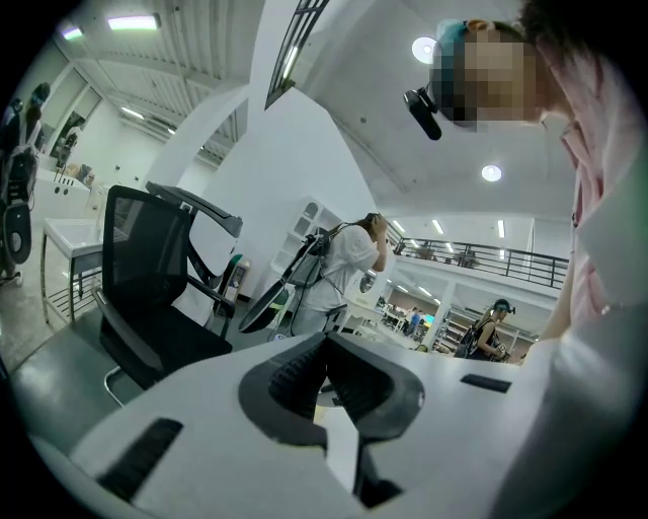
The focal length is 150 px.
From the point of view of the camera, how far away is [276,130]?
75.40 inches

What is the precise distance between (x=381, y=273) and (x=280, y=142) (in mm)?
3207

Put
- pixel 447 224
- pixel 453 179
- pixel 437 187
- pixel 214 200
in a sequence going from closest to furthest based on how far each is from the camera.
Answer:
pixel 214 200 → pixel 453 179 → pixel 437 187 → pixel 447 224

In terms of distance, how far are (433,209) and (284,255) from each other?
6.319 meters

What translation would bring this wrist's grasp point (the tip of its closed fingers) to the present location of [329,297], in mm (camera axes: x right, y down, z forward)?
(33, 194, 824)

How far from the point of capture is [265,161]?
6.395 feet

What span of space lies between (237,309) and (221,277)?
1.056m

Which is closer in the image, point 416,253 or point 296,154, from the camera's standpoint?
point 296,154

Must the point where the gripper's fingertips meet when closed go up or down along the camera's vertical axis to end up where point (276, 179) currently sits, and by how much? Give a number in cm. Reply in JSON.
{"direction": "up", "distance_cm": 120.7}

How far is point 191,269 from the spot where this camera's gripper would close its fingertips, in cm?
95.9

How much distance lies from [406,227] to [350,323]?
6.352m

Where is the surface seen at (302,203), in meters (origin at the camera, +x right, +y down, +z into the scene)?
(-0.300, -0.792, 2.123)

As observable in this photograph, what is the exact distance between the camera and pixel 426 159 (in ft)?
13.694

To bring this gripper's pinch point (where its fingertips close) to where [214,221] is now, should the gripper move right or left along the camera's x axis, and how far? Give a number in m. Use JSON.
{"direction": "left", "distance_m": 0.636}

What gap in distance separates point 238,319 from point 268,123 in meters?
2.852

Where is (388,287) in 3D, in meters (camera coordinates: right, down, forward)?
(3.030, 1.369, 6.694)

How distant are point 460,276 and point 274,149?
16.899 ft

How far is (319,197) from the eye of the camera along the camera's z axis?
2.369 m

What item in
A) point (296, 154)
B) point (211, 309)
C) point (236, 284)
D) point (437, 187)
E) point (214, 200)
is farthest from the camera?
point (437, 187)

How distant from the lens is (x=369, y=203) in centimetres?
281.7

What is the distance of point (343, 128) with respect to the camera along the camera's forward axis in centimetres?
458.0

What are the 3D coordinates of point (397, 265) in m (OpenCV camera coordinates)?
(2.791, 0.268, 5.385)

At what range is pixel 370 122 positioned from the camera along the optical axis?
395.7 cm

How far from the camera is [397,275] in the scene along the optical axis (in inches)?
230.81

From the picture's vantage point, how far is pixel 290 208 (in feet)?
7.232

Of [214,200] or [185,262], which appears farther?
[214,200]
